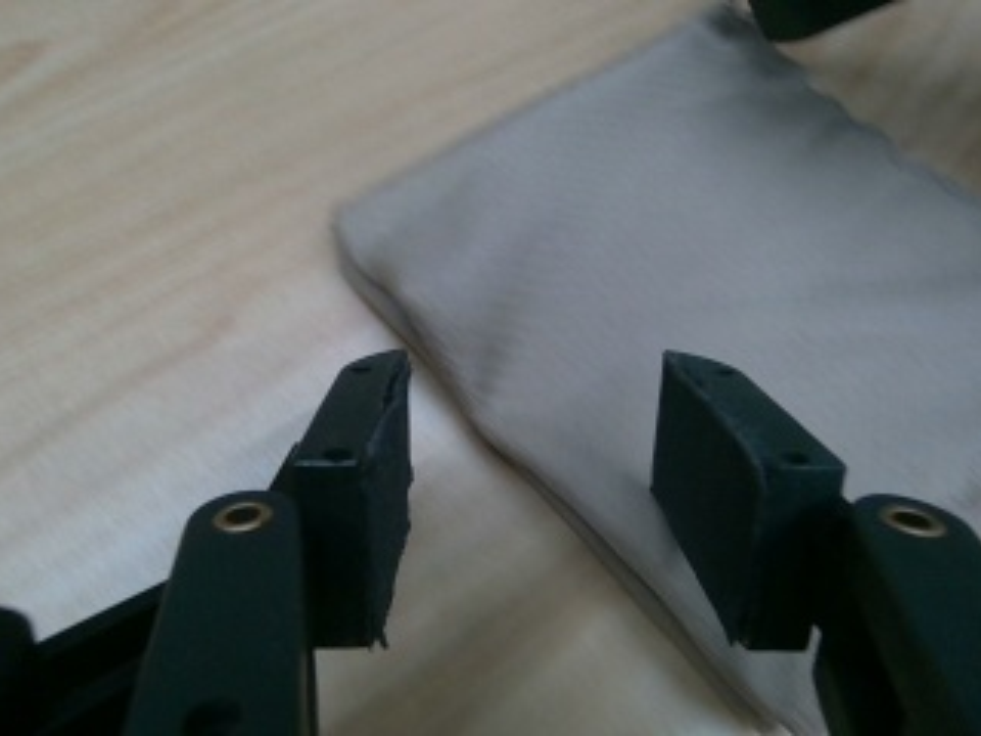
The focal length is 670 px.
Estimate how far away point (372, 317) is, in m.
0.132
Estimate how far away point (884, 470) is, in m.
0.122
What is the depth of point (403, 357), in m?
0.096
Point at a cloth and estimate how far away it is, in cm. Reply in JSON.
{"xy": [679, 213], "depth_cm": 14.8}
